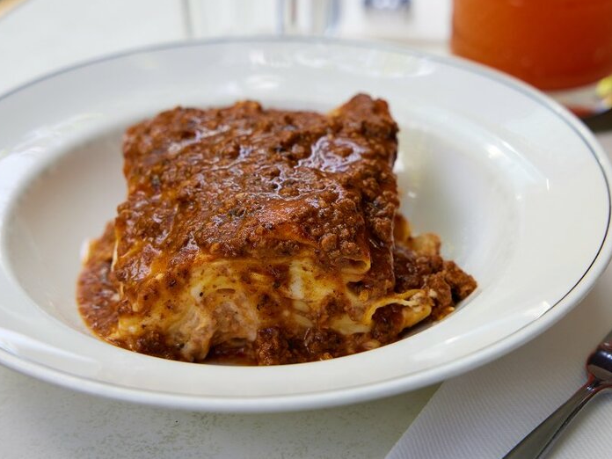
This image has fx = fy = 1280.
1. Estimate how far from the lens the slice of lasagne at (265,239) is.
44.6 centimetres.
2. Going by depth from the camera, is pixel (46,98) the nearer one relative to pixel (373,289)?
No.
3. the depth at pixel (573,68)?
63.5 centimetres.
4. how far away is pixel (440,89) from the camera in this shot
56.5 centimetres.
